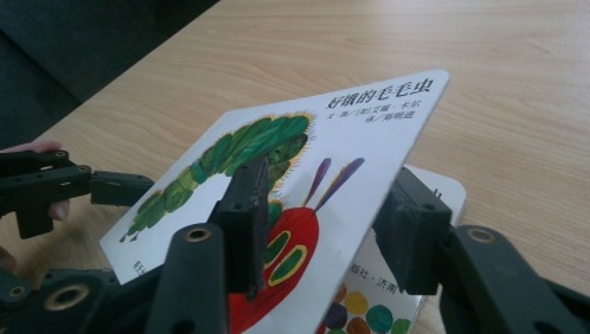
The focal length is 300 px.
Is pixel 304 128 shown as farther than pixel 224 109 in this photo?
No

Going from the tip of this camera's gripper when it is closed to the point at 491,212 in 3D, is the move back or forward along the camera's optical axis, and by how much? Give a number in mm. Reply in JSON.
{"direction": "forward", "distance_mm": 27}

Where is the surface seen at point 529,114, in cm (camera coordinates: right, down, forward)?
(13.0, -2.9, 16.6)

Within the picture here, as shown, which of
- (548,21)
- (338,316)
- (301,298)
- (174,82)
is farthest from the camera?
(174,82)

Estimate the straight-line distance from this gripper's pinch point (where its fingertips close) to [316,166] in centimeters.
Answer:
0.8

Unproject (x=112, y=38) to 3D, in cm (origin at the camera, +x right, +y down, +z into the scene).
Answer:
(-58.4, -41.1, 96.1)

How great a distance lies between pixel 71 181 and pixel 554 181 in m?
0.27

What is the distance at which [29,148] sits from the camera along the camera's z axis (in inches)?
8.08

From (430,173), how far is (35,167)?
24.4 centimetres

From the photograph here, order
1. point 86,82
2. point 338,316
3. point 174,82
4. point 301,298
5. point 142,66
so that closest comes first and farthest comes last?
point 301,298
point 338,316
point 174,82
point 142,66
point 86,82

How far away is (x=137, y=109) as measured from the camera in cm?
34.4

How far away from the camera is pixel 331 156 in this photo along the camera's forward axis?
115 millimetres

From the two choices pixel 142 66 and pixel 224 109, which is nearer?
pixel 224 109

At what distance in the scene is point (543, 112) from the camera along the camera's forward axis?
16.4 centimetres

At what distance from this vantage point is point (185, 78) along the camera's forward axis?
353mm

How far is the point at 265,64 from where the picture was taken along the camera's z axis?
308mm

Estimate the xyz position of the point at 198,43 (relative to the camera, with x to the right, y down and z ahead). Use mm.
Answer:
(-133, -170, 417)

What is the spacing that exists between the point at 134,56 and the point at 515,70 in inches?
44.14

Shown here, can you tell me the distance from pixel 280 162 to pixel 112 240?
0.13 metres

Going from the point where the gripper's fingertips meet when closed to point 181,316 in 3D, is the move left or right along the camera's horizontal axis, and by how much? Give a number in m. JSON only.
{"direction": "left", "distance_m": 0.026}

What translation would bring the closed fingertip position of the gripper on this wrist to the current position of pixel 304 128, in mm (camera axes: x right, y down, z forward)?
(-4, -24, 30)

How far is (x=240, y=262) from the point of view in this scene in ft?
0.24

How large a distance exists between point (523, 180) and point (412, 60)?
0.414 feet

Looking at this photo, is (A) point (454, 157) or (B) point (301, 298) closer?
(B) point (301, 298)

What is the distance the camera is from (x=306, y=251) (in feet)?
0.30

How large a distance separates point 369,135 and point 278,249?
51mm

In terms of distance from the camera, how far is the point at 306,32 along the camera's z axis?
32.4 centimetres
